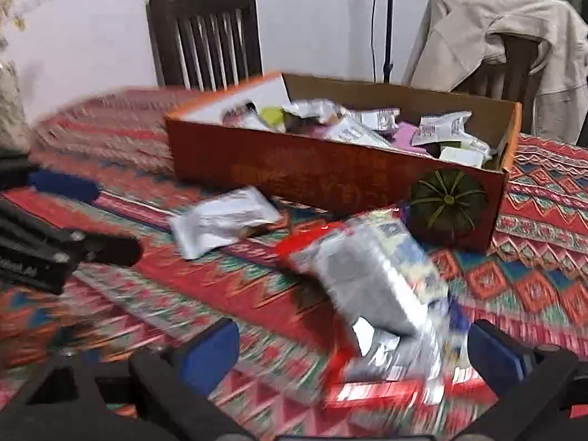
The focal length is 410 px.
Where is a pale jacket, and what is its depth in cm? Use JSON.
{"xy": [463, 26], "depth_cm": 105.9}
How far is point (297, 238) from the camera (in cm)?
28.8
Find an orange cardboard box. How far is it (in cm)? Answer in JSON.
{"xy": [451, 201], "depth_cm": 29.2}
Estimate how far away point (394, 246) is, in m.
0.24
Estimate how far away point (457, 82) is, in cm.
112.2
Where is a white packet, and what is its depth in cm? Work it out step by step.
Pixel: (218, 221)
Edge pixels: (175, 240), (268, 201)
Size in pixels = √((268 - 175)² + (240 - 201)²) = 101 px
Physical size ≈ 8.2 cm
Depth = focal length × physical size / size in pixels = 410 × 8.2 / 101 = 33.3 cm
